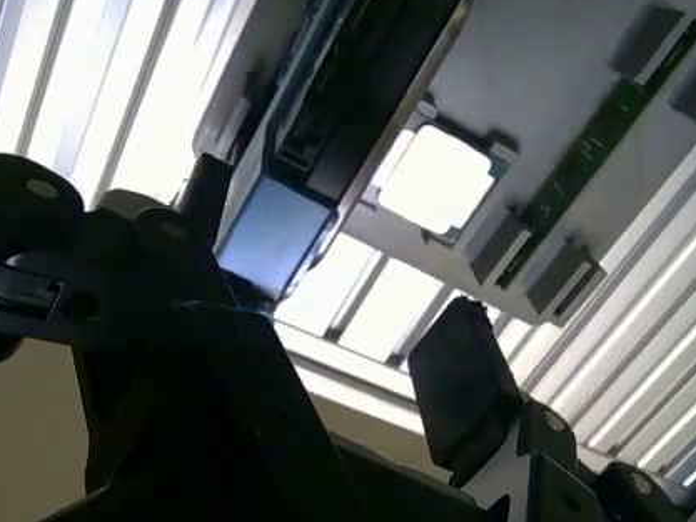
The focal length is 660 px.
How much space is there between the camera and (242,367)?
0.084m

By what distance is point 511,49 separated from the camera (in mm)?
285

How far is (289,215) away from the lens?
153 mm

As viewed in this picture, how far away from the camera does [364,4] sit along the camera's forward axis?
136 millimetres

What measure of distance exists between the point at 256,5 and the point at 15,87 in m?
0.114

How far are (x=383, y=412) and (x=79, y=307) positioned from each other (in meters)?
0.304

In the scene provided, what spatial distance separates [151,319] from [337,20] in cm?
8.0

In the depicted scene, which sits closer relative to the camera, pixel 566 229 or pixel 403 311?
pixel 566 229

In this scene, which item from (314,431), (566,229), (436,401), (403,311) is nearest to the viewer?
(314,431)

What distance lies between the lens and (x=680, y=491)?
0.429 m

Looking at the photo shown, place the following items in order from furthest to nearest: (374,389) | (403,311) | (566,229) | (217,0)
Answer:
(374,389) > (403,311) > (566,229) > (217,0)

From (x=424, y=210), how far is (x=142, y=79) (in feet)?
0.454

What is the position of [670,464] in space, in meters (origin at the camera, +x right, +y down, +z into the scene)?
(0.202, 0.128, 0.419)

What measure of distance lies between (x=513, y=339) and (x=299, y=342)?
0.116 m

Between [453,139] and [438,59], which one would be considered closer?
[438,59]

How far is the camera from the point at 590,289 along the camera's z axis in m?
0.319

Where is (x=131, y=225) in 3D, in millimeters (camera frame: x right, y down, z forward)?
(-36, -6, 109)

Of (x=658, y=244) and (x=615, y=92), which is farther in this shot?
(x=658, y=244)

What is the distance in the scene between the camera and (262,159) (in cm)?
15.1

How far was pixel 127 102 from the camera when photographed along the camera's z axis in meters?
0.294

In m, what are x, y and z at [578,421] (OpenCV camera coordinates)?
(0.137, 0.096, 0.397)

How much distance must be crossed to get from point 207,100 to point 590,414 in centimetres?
28.0

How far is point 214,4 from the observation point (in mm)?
276
